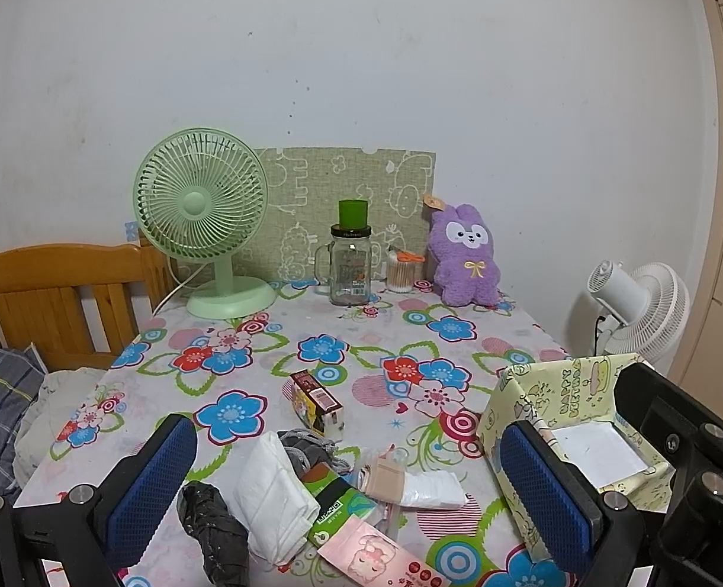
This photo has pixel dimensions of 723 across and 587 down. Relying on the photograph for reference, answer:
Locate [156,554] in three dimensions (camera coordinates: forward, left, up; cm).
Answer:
(19.8, 16.1, -20.4)

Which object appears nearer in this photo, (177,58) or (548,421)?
(548,421)

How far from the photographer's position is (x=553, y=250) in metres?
0.814

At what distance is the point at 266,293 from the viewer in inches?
25.81

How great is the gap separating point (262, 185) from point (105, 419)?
0.389 metres

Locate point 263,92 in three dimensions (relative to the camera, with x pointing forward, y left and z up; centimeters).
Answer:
(62.6, 18.8, 40.1)

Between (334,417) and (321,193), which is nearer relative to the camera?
(334,417)

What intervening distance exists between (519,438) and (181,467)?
0.336ft

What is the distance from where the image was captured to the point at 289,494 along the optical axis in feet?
0.699

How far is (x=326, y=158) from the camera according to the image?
2.273 feet

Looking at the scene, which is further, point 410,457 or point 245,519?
point 410,457

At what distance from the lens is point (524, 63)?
0.640m

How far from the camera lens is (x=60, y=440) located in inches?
11.18

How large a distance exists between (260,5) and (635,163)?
0.988 meters

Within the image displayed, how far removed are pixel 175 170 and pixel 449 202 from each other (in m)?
0.542

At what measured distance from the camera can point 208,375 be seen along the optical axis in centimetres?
43.9

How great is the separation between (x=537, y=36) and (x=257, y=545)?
3.305 feet

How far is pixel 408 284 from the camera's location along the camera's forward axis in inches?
28.82

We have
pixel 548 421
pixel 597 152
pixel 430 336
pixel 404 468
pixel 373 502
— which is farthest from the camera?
pixel 597 152

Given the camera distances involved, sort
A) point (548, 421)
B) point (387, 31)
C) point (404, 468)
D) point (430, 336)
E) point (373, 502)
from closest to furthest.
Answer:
point (373, 502) < point (404, 468) < point (548, 421) < point (430, 336) < point (387, 31)

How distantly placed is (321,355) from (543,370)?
0.978 ft

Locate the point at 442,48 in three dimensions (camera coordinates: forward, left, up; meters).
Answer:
(0.623, -0.171, 0.512)

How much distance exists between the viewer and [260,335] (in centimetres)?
54.6
